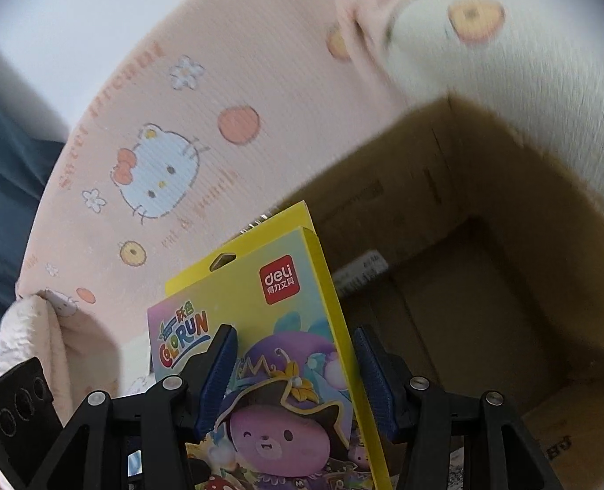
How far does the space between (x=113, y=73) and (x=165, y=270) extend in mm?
401

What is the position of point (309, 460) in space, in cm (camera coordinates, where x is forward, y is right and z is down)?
(8.7, 0.4, 9.0)

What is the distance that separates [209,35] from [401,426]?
1.482 ft

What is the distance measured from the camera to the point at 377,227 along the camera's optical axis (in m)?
0.212

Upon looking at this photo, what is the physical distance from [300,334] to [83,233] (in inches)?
22.99

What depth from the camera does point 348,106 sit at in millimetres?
354

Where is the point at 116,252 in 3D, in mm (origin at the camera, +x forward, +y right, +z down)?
(482, -398, 11)

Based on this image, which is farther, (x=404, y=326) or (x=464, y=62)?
(x=404, y=326)

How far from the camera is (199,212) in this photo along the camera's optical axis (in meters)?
0.450

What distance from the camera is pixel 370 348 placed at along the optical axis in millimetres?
93

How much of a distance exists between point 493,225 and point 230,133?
368mm

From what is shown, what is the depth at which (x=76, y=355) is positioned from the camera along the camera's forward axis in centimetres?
63.9

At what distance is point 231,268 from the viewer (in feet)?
0.417

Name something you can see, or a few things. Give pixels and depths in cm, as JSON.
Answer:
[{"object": "cardboard box", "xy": [490, 271], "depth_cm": 23.4}]

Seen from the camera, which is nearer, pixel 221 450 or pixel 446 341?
pixel 221 450

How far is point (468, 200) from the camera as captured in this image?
199 millimetres

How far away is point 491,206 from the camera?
173 mm

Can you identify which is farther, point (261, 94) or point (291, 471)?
point (261, 94)
